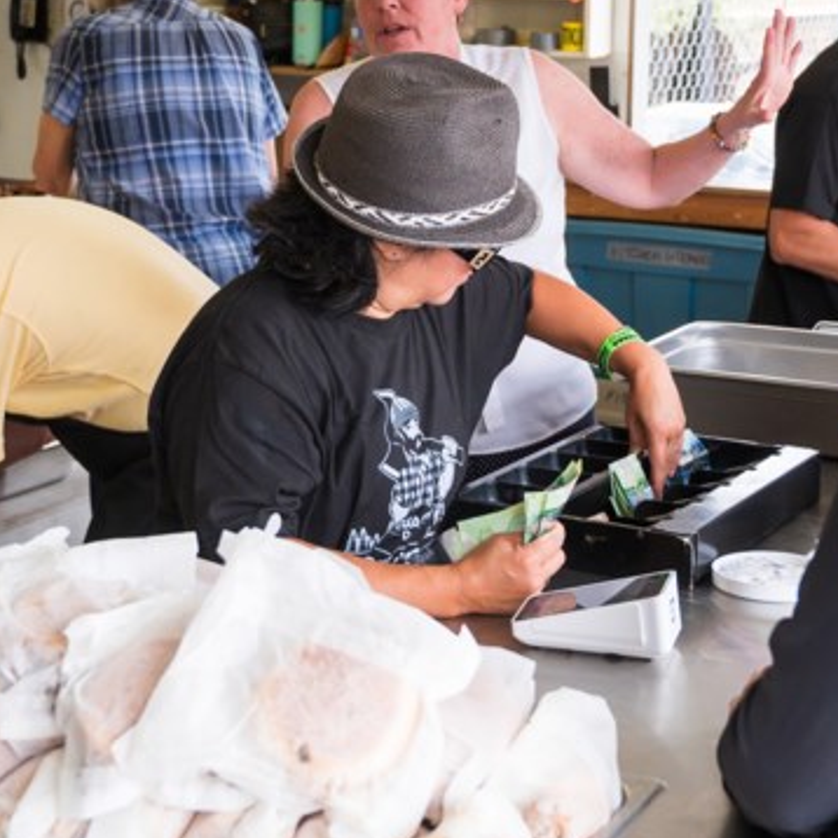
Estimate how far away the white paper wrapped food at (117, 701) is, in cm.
137.5
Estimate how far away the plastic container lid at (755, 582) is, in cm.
219.5
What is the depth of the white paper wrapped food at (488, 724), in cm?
147.3
